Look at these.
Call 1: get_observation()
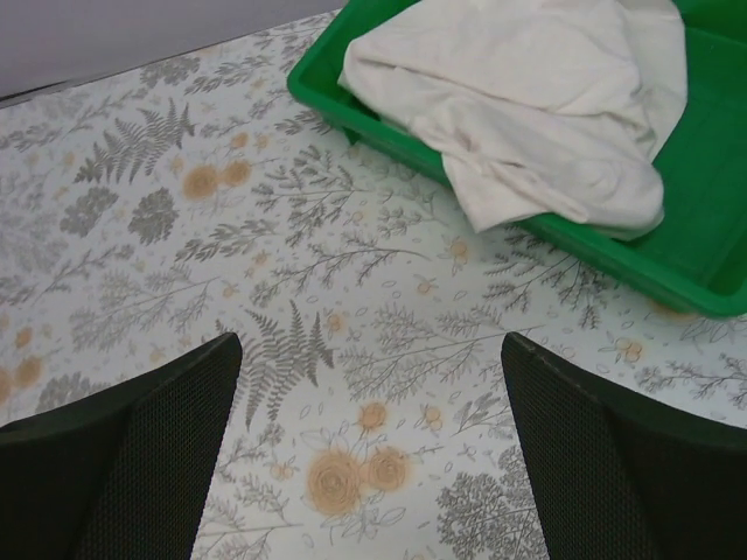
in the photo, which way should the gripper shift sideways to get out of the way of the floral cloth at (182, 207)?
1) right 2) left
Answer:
1) right
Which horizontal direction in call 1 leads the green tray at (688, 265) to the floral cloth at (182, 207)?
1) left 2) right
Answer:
1) left
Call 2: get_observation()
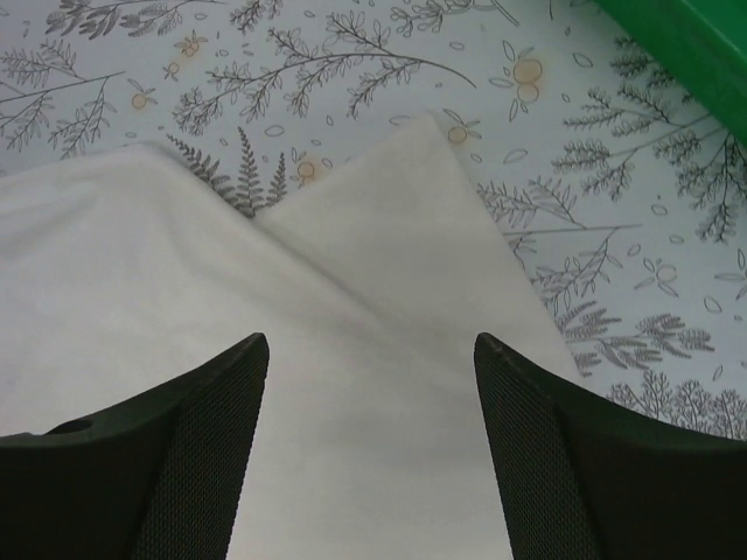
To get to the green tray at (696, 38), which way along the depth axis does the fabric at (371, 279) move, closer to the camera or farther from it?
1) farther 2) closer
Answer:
2) closer
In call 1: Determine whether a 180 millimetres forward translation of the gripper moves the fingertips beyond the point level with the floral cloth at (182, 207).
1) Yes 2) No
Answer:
2) No
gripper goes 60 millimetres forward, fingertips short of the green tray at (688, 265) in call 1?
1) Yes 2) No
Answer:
1) Yes
